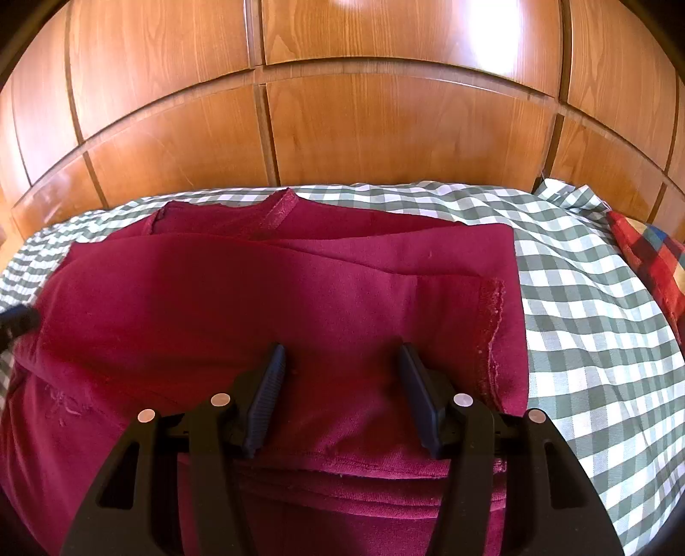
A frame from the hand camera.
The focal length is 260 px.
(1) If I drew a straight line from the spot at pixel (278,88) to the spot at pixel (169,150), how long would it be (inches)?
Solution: 7.4 in.
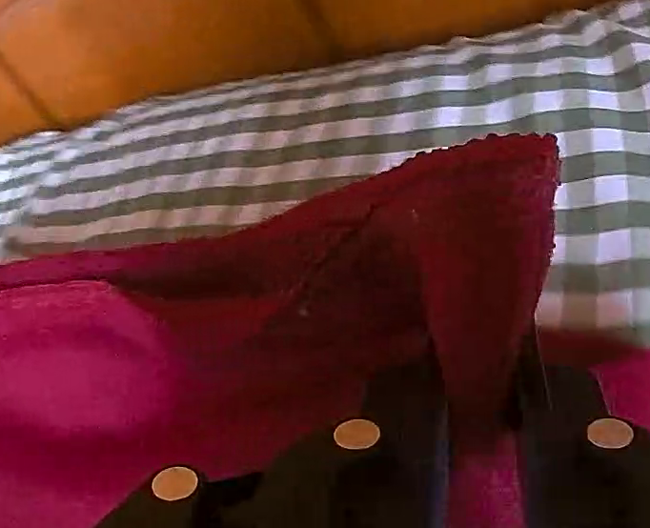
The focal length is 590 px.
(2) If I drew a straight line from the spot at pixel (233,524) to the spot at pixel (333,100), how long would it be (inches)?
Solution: 12.4 in.
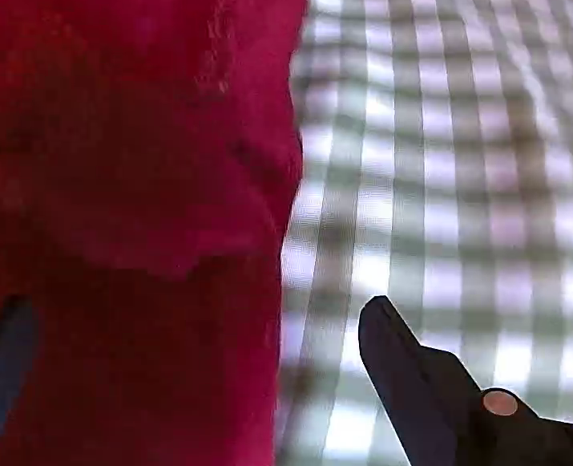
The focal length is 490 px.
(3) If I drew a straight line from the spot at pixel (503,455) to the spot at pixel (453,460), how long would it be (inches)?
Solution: 0.3 in.
